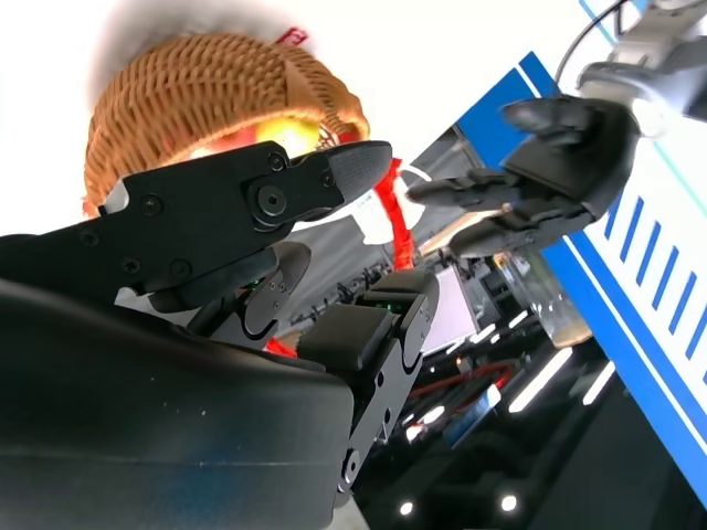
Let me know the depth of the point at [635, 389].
It's about 108.4 cm away.
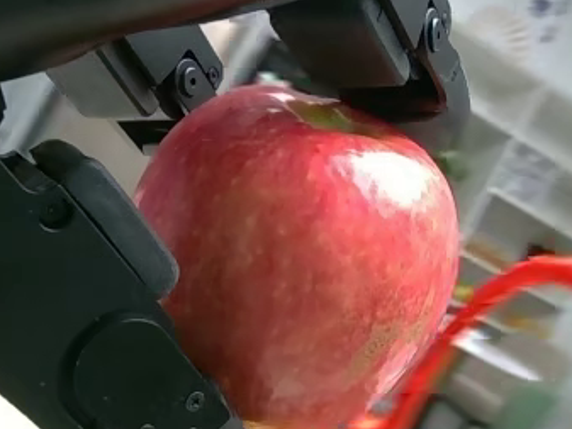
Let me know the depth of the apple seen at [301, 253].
It's about 11.5 cm away.
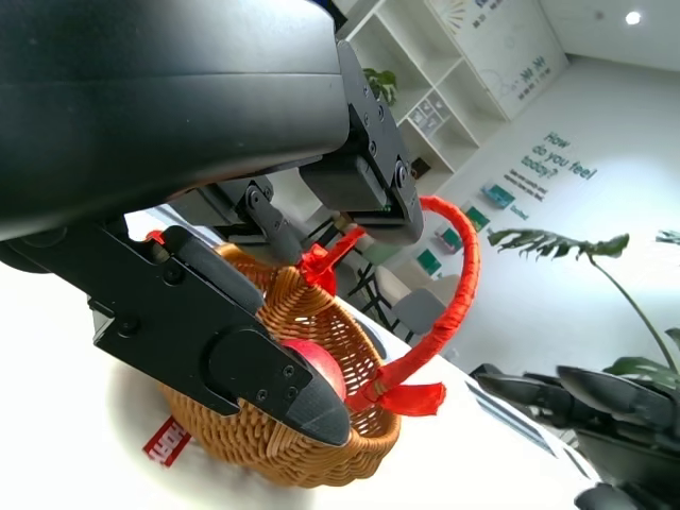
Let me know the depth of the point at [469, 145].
It's about 428.0 cm away.
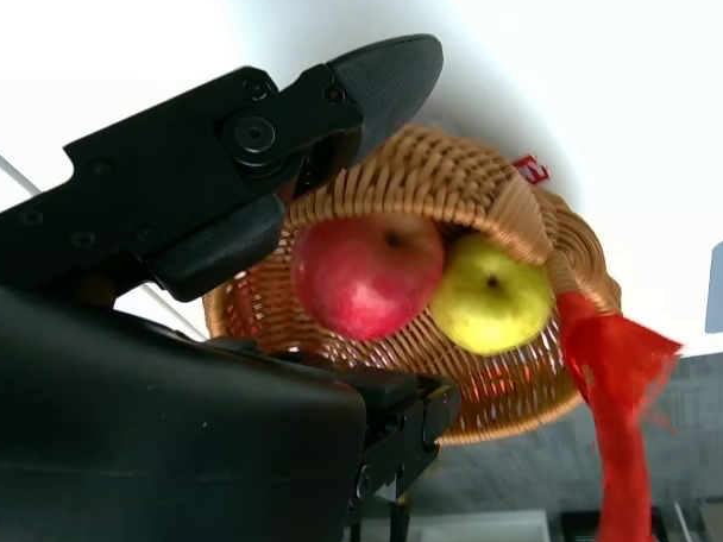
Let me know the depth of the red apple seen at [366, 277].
It's about 21.2 cm away.
